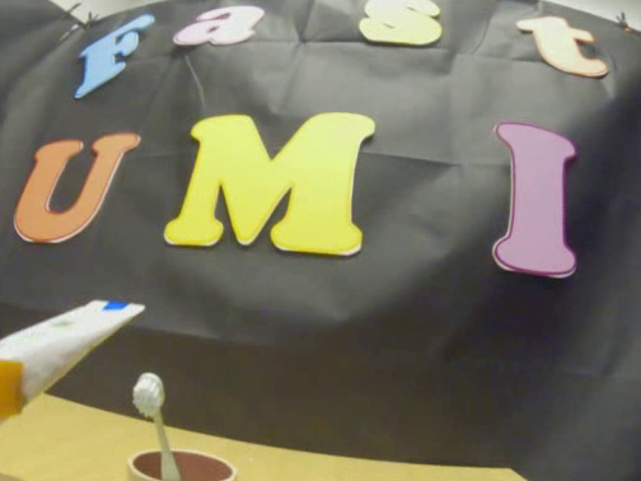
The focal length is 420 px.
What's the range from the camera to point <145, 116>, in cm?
~85 centimeters
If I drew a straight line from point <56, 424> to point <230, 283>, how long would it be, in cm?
~41 centimeters
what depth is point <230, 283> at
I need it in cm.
~66 centimeters
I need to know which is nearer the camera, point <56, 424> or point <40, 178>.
point <56, 424>
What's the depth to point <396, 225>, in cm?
~66 centimeters
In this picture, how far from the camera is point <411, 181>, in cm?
~69 centimeters
